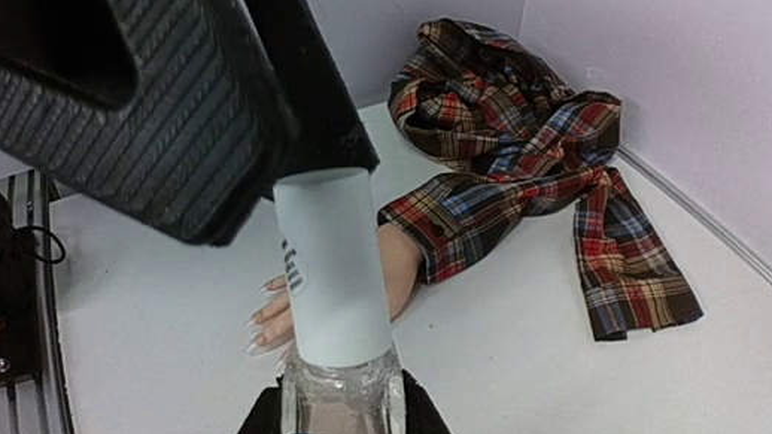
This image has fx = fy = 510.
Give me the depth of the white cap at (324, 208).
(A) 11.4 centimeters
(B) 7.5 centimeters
B
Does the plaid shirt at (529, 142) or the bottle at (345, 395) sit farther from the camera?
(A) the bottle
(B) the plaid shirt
B
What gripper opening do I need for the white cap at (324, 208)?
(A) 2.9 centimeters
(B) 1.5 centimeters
B
